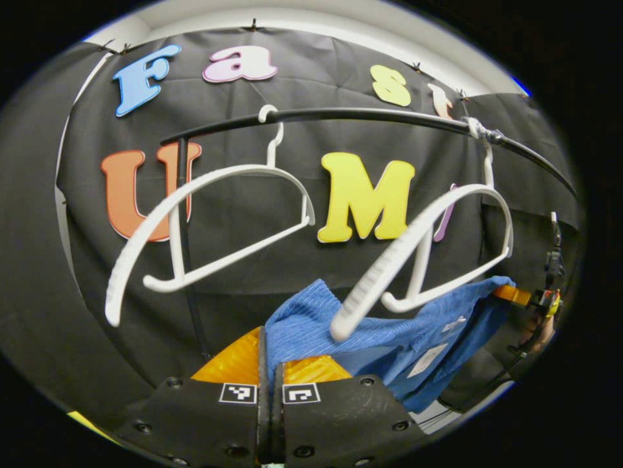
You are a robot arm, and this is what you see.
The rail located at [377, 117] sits 16.9 centimeters from the camera.
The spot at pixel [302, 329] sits 11.7 centimeters from the camera.
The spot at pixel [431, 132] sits 59.5 centimeters from the camera.
